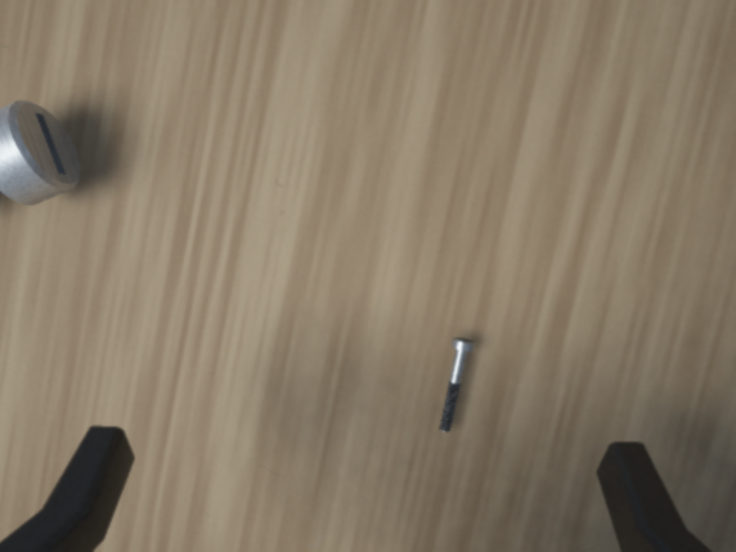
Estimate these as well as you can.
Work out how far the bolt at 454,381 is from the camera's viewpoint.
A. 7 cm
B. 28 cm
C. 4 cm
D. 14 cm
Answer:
D
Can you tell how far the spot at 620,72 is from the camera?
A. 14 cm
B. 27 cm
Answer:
A
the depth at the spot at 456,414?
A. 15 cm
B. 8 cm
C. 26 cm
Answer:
A
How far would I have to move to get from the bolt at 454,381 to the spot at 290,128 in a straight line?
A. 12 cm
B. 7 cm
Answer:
B
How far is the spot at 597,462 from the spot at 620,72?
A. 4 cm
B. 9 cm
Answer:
B
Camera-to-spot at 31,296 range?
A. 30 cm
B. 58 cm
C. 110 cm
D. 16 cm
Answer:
D
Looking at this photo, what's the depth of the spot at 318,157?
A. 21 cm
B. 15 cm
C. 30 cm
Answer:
B
